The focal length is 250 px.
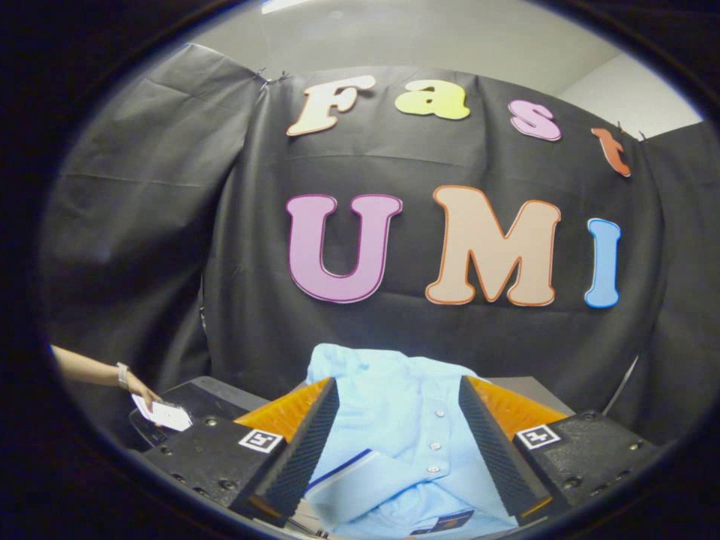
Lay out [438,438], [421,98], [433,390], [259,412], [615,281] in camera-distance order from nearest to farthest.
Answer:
[259,412] → [438,438] → [433,390] → [615,281] → [421,98]

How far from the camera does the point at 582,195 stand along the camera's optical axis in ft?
1.412

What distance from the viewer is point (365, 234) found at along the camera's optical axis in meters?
0.571

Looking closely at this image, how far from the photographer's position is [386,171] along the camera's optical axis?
0.560m

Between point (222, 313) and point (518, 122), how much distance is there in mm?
1079

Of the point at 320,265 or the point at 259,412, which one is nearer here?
the point at 259,412

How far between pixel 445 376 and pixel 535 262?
386 millimetres

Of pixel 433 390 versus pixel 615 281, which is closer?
pixel 433 390

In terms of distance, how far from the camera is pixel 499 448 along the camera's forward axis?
5.5cm

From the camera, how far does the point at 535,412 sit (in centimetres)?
7.0

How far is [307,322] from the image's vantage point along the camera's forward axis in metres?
0.627

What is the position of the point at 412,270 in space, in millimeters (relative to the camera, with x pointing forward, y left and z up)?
(543, -116, -1)

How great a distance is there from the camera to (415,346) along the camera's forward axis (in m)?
0.550

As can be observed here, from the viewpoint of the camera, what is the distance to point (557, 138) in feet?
1.463

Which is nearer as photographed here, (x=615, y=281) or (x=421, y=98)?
(x=615, y=281)

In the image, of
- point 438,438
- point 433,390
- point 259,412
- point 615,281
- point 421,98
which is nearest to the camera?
point 259,412

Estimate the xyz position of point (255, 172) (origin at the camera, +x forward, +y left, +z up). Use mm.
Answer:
(641, 328, 334)

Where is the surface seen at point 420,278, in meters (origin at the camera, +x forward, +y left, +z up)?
(0.538, -0.134, -0.022)

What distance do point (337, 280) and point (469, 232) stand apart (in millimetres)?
335

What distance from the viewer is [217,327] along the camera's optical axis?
0.630 metres

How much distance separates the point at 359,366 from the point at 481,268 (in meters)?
0.358

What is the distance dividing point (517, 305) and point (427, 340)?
0.776 ft

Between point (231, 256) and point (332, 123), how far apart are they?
1.703 ft
